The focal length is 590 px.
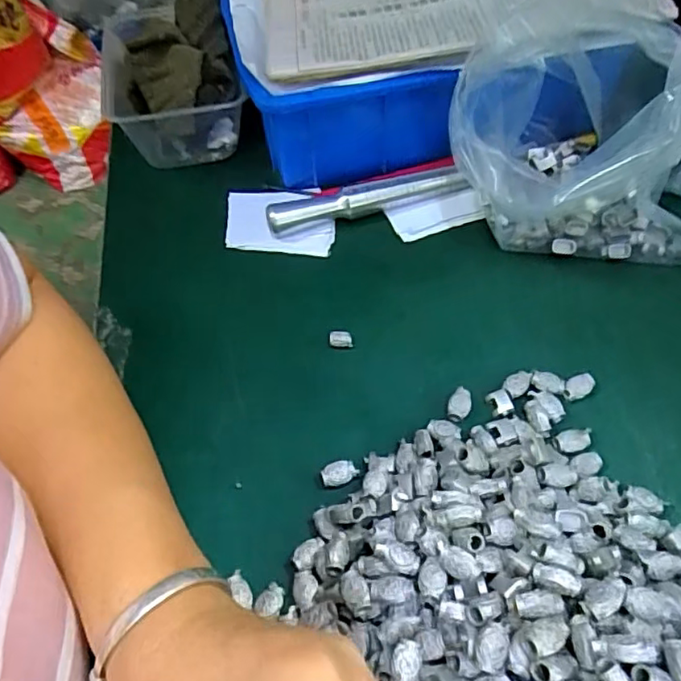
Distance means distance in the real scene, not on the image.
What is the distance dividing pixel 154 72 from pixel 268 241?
189 millimetres

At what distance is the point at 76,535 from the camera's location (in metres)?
0.219

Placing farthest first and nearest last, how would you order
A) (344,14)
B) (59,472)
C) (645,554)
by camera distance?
(344,14) > (645,554) > (59,472)

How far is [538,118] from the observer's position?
1.418 ft

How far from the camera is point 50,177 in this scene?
5.844 ft

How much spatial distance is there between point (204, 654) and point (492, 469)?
18.0cm

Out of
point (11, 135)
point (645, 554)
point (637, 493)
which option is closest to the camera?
point (645, 554)

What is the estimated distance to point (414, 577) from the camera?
0.272m

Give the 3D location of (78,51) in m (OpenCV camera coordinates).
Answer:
(-0.899, -0.993, 2.036)

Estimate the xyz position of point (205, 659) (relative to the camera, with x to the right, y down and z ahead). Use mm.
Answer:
(-42, 99, 185)

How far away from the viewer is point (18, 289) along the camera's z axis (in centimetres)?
26.3

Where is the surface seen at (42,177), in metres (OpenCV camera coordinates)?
(-0.900, -0.492, 1.791)

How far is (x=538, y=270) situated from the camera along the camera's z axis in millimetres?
410

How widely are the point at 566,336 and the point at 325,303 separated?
15.7 cm

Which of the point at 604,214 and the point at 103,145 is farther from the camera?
the point at 103,145

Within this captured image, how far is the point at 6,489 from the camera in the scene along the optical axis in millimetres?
203

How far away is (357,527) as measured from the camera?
298mm

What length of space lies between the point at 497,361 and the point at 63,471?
0.801 ft

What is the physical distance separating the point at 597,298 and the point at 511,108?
144mm

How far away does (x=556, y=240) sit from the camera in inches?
16.12

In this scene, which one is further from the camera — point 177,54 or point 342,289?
point 177,54

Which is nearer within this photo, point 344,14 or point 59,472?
point 59,472

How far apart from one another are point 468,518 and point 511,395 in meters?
0.100
